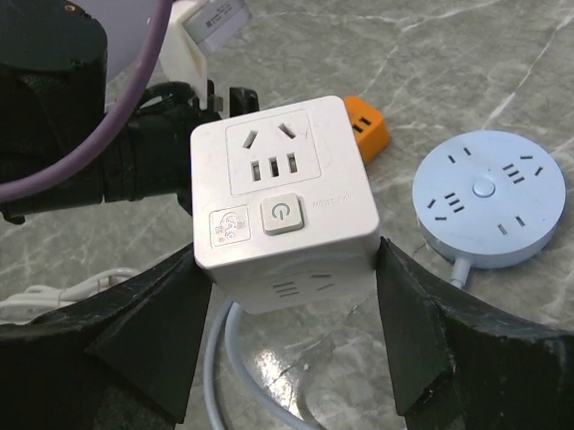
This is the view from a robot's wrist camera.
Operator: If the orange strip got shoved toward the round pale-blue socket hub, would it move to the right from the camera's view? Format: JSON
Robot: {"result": "yes"}
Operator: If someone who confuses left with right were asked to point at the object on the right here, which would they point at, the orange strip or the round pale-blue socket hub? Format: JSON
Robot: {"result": "the orange strip"}
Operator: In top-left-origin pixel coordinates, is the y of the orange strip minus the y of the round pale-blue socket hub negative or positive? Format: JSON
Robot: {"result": "negative"}
